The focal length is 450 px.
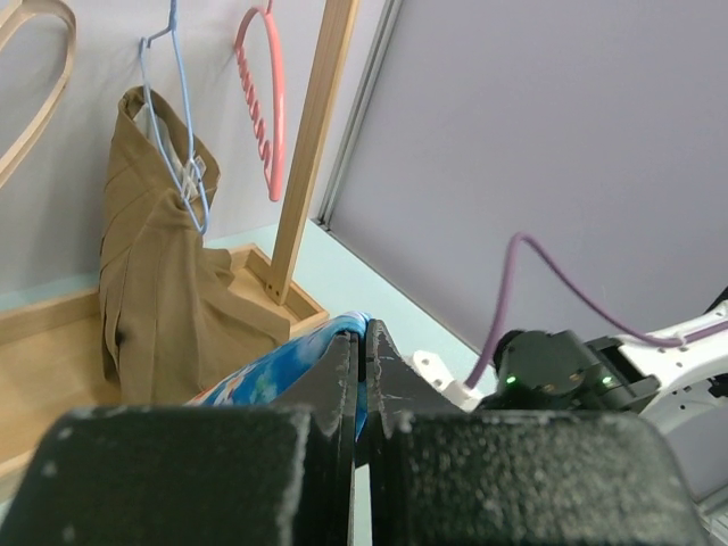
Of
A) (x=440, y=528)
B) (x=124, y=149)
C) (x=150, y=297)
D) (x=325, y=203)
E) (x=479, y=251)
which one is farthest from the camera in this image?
(x=325, y=203)

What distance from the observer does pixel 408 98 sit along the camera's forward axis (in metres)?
0.975

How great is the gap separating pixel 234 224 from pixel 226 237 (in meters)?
0.033

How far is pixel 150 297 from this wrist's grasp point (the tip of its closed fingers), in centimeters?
40.1

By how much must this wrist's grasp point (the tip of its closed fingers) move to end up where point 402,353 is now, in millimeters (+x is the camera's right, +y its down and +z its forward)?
(70, 135, 738)

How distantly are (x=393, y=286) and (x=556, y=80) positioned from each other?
1.761 ft

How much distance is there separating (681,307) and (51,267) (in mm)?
1065

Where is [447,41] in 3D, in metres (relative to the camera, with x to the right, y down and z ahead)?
(0.161, -0.474, 0.890)

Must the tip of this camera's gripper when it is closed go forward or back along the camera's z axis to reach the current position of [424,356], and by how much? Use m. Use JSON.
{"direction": "forward", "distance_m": 0.179}

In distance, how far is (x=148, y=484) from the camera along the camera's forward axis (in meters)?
0.031

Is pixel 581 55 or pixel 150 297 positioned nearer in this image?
pixel 150 297

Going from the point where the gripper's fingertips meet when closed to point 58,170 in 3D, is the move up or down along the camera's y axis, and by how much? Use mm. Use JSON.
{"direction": "up", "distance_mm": 171}

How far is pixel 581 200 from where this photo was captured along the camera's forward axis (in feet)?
2.682

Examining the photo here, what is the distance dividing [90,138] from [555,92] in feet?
2.524

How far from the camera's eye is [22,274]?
0.688 metres

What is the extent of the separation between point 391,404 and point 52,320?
0.744 metres

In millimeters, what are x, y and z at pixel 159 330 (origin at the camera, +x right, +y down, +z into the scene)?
(-230, 59, 488)

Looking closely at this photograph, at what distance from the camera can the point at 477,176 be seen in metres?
0.931

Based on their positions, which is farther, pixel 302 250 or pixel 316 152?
pixel 302 250

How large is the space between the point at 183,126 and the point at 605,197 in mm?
705

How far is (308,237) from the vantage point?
1.095 m

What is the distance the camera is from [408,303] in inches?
40.33

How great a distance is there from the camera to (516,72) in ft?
2.711

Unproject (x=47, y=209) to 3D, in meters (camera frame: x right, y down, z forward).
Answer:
(-0.478, -0.099, 0.655)

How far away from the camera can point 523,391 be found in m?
0.320

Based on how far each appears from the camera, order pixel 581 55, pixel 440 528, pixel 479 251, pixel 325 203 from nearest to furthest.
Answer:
pixel 440 528 → pixel 581 55 → pixel 479 251 → pixel 325 203

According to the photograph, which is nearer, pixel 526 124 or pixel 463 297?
pixel 526 124
